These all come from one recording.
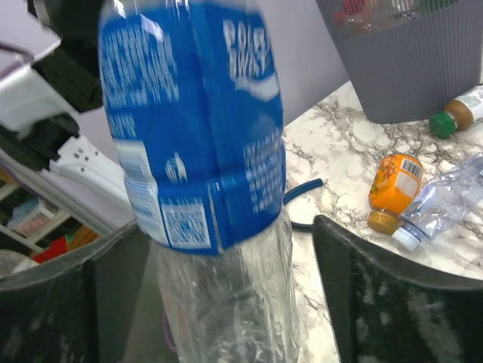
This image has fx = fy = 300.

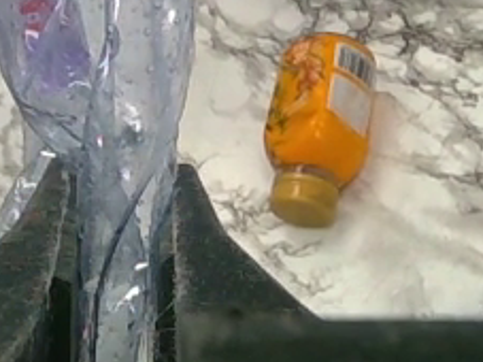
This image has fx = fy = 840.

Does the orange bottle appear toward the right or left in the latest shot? right
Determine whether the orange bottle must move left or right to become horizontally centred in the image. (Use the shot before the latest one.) left
